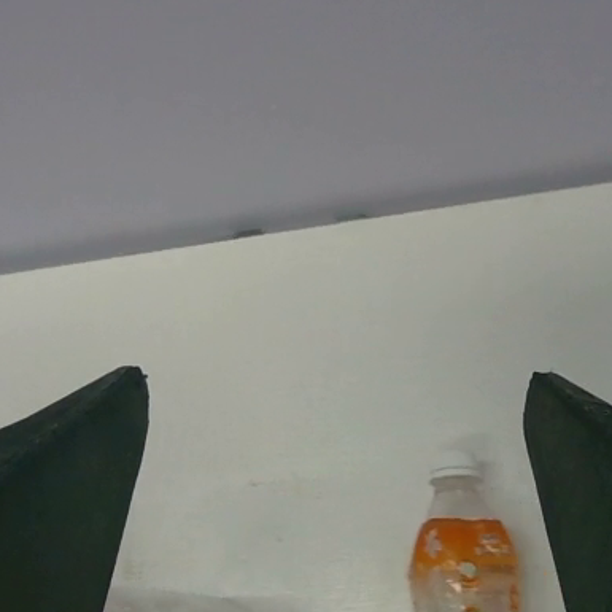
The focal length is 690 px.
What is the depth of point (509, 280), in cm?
51.4
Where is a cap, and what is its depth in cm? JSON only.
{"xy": [458, 463], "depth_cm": 42.8}
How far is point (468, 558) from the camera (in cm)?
38.0
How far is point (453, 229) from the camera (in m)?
0.544
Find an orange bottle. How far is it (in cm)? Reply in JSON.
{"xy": [463, 566], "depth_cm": 37.8}
